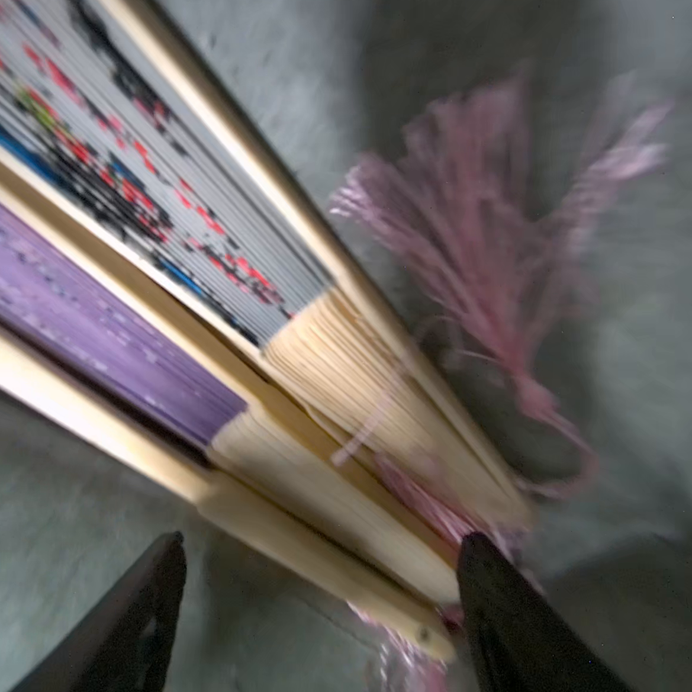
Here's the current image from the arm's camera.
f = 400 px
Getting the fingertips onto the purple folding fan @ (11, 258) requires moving 0.070 m to the left, 0.062 m up and 0.023 m forward.
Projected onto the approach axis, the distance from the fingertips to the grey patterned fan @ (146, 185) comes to 0.028 m.
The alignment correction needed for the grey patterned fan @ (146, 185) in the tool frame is 0.039 m to the left and 0.076 m up.
